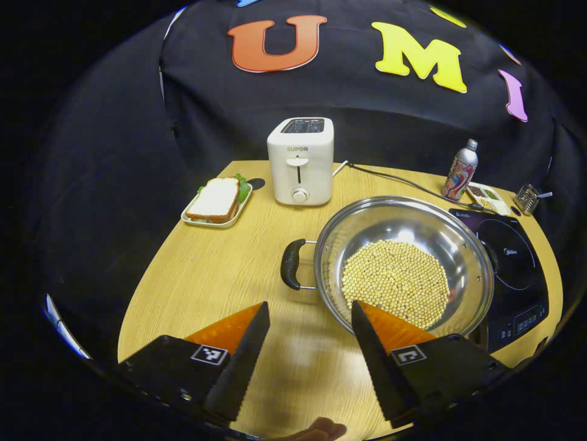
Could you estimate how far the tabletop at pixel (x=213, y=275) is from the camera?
281 mm.
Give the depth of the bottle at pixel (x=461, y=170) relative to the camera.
About 314 mm.
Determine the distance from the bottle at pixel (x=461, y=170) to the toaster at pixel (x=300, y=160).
It's about 375 mm.
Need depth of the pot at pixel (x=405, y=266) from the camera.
Looks like 262 mm.
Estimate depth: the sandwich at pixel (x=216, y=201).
The depth is 368 mm.
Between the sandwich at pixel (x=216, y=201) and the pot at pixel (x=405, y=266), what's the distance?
Close to 369 mm.
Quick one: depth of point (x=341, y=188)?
About 438 mm.
